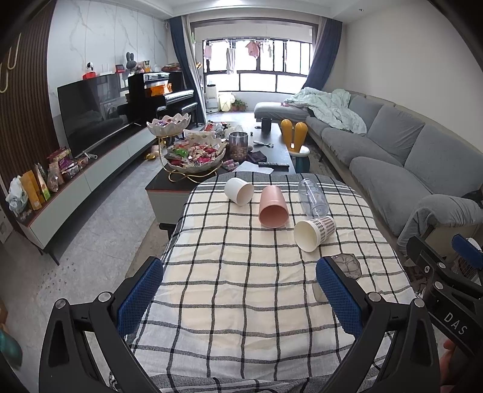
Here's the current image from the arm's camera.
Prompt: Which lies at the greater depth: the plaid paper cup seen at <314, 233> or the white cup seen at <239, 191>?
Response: the white cup

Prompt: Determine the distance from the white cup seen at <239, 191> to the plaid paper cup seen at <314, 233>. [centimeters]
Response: 23 cm

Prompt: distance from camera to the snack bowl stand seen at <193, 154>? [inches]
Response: 32 in

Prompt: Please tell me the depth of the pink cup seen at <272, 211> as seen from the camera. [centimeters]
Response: 47 cm

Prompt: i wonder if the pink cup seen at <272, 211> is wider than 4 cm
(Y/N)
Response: Y

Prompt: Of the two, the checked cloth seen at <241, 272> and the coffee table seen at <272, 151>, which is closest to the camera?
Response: the checked cloth

